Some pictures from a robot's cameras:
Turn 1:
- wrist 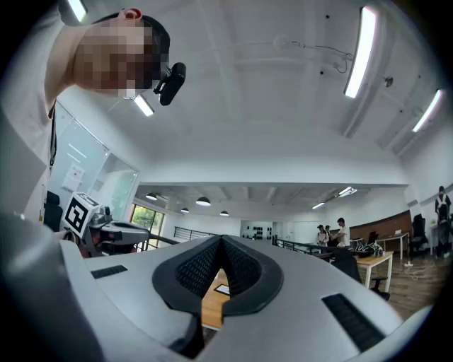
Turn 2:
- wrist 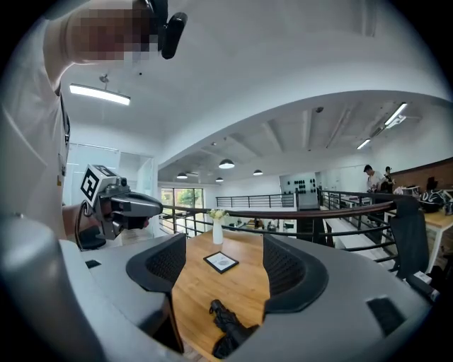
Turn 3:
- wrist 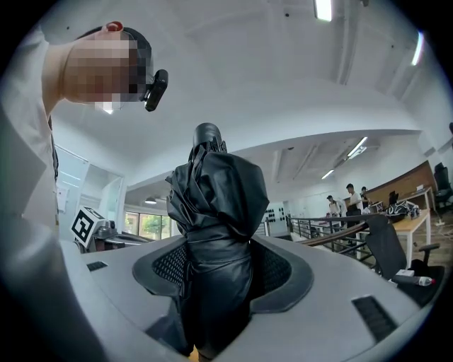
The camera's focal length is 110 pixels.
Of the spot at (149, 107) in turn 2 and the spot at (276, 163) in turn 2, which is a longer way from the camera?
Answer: The spot at (276, 163) in turn 2 sits farther back.
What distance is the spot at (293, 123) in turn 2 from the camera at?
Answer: It's roughly 11.3 feet from the lens.
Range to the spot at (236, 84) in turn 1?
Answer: The camera is 5.5 feet from the spot at (236, 84) in turn 1.
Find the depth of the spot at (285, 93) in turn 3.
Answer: It's roughly 4.7 feet from the lens.
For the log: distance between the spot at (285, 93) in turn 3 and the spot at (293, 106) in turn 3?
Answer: They're about 1.4 feet apart.
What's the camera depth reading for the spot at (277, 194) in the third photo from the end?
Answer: Its depth is about 18.6 feet.
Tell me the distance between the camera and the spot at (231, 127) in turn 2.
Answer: Maybe 4.7 feet.
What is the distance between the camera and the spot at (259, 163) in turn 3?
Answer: Approximately 15.4 feet.
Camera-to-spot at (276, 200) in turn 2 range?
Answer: The depth is 21.5 feet.
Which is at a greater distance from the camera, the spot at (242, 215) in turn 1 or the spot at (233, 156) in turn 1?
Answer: That would be the spot at (242, 215) in turn 1.
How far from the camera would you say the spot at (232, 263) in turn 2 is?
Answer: It's roughly 1.9 feet from the lens.
